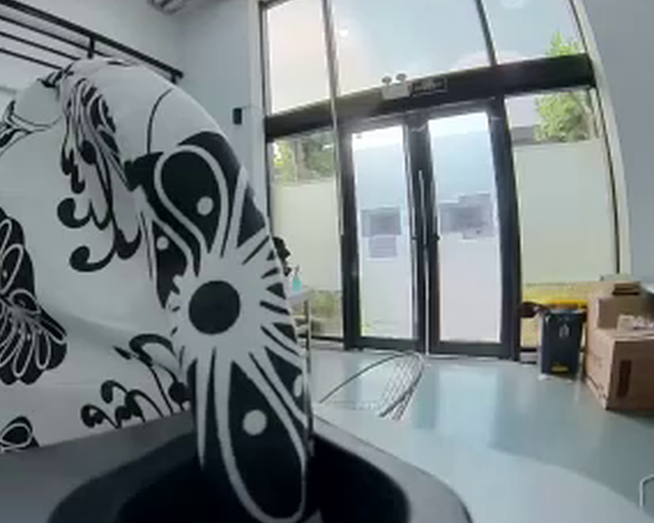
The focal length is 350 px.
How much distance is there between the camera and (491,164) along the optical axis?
220.9 cm

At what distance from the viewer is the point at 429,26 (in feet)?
7.048

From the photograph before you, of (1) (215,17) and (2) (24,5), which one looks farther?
(1) (215,17)

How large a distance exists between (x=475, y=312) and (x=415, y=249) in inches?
24.22

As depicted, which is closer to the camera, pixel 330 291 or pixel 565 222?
pixel 565 222

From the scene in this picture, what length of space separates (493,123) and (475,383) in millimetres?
1639

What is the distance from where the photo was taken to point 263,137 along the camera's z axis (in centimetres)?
264.9

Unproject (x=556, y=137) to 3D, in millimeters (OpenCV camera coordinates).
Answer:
(1531, -780, 2032)

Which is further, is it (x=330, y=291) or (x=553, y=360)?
(x=330, y=291)

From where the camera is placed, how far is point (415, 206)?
2420mm

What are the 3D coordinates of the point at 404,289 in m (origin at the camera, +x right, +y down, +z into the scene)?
(0.567, 0.205, 2.559)

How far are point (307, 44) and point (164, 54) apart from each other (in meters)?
1.473

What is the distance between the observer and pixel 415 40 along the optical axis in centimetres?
219.6

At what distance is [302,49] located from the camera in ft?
8.258

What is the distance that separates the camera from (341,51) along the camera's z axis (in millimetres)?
2386

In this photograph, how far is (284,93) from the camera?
2.635 m

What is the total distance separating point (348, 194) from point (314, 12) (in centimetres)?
157.1

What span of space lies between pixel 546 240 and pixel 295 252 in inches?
71.78

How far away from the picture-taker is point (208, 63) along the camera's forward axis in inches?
103.26

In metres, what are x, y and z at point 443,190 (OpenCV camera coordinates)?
(0.810, -0.482, 2.341)

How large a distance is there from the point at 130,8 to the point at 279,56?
1.565 metres
